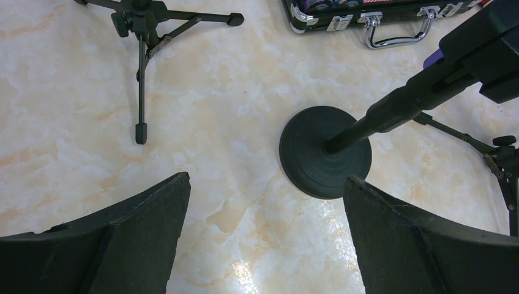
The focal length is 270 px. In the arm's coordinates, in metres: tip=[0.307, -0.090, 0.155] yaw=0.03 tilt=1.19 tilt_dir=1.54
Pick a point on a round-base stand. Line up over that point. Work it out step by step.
Round-base stand: at (317, 169)
Where the gripper would land: (243, 205)
Gap right in the image ~ 0.080 m
Gap up in the image ~ 0.040 m
Image right, in the arm's axes = (cos(yaw), sin(yaw)) = (cos(0.03), sin(0.03)) = (1.000, 0.030)
Image up, in the arm's axes = (-sin(yaw), cos(yaw)) = (-0.030, 1.000)
Move = gap right * image right + gap up * image up = 0.080 * (1.000, 0.030) + 0.040 * (-0.030, 1.000) = (0.079, 0.042) m
New position = tip + move = (0.307, -0.090) + (0.079, 0.042) = (0.386, -0.048) m
Distance to move = sqrt(0.079**2 + 0.042**2) = 0.089 m
Already lined up (within 0.02 m)? 0.089 >= 0.02, so no
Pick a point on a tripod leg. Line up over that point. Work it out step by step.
Tripod leg: at (141, 128)
Where the gripper would land: (243, 205)
Gap right in the image ~ -0.108 m
Gap up in the image ~ 0.073 m
Image right, in the arm's axes = (cos(yaw), sin(yaw)) = (cos(0.03), sin(0.03)) = (1.000, 0.030)
Image up, in the arm's axes = (-sin(yaw), cos(yaw)) = (-0.030, 1.000)
Move = gap right * image right + gap up * image up = -0.108 * (1.000, 0.030) + 0.073 * (-0.030, 1.000) = (-0.110, 0.070) m
New position = tip + move = (0.307, -0.090) + (-0.110, 0.070) = (0.197, -0.020) m
Distance to move = sqrt((-0.110)**2 + 0.070**2) = 0.130 m
Already lined up (within 0.02 m)? 0.130 >= 0.02, so no
